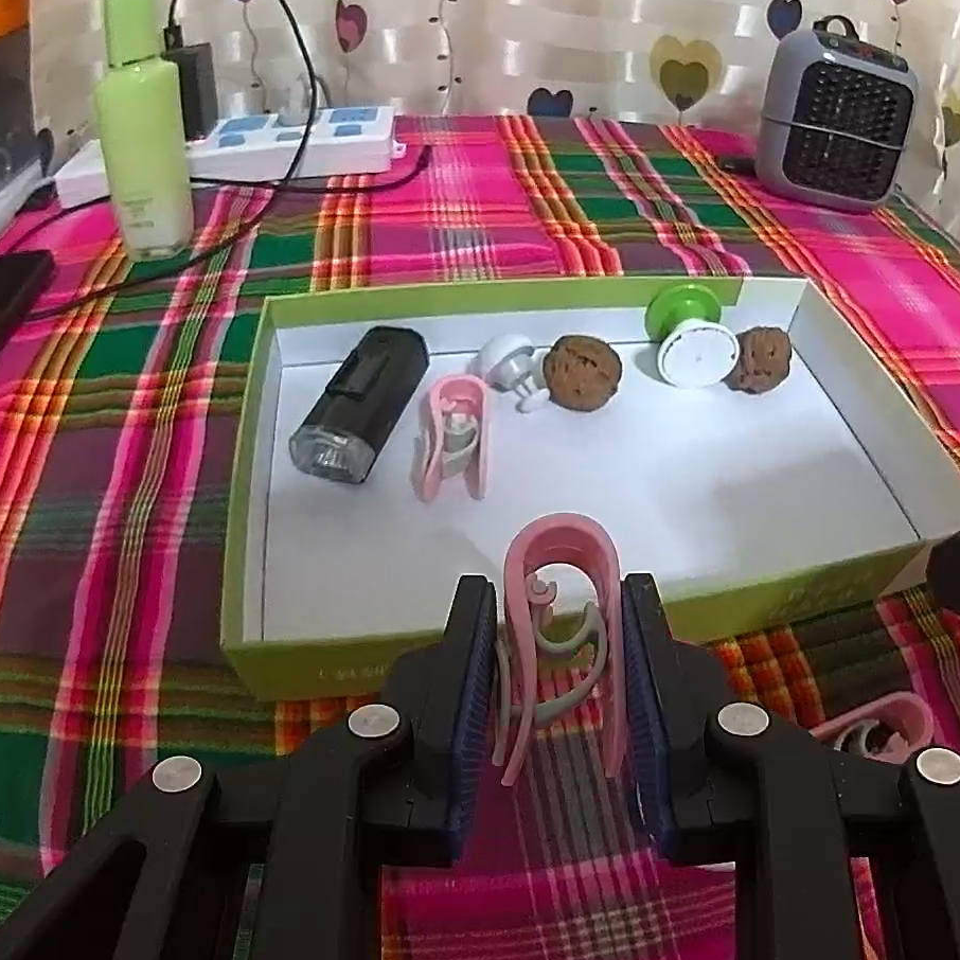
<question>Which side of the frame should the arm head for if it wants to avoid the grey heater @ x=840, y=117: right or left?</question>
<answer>Left</answer>
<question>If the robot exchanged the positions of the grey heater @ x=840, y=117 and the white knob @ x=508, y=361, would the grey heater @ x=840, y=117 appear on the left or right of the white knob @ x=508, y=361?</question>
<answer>Left</answer>
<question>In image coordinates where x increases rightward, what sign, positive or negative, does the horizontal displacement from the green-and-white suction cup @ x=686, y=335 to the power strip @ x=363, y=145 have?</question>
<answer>Negative</answer>
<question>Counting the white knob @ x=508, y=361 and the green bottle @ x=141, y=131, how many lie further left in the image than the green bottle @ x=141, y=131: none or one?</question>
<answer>None</answer>
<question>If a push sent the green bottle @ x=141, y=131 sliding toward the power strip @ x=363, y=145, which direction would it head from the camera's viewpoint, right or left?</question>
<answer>Right</answer>
